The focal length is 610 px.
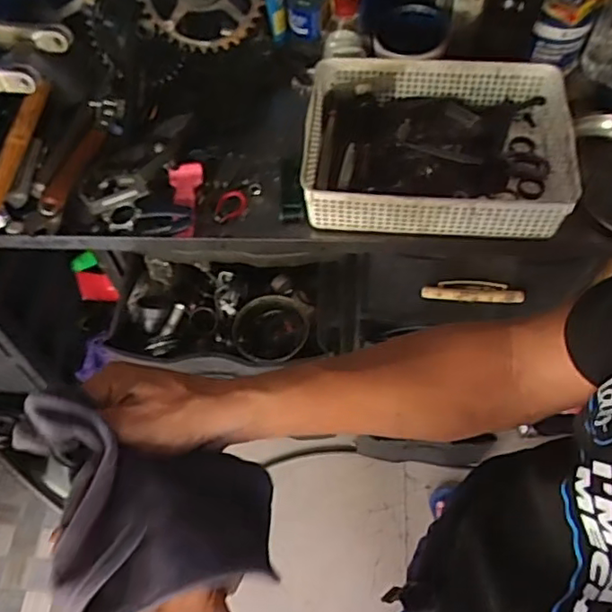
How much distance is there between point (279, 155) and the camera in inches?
34.50

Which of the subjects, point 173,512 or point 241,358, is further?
point 241,358

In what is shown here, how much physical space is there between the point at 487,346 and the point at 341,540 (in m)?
1.080

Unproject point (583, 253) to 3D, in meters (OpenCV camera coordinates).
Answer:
(0.349, -0.066, 0.770)

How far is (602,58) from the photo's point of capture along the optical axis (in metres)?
0.934

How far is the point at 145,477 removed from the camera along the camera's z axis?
1.223 ft

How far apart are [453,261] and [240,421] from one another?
485 mm

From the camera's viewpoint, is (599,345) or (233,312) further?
(233,312)

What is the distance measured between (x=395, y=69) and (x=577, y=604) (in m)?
0.724

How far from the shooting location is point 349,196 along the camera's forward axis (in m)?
0.730

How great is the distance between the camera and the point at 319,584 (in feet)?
4.471

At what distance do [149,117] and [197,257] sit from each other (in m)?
0.235

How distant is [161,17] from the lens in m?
0.680

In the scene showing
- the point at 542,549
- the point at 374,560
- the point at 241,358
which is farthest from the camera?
the point at 374,560

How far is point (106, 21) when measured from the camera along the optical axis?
97.3cm

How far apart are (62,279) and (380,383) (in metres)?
1.128

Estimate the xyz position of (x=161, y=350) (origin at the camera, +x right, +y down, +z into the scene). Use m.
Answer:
(-0.188, 0.058, 0.795)

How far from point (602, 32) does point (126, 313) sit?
2.575 feet

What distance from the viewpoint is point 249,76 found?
91.2cm

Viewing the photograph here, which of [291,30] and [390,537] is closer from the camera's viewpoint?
[291,30]

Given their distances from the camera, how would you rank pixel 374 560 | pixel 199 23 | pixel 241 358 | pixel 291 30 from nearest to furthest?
1. pixel 199 23
2. pixel 241 358
3. pixel 291 30
4. pixel 374 560

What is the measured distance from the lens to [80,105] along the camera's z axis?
0.901 meters

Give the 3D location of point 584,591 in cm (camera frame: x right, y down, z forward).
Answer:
(13.4, 13.7, 29.4)
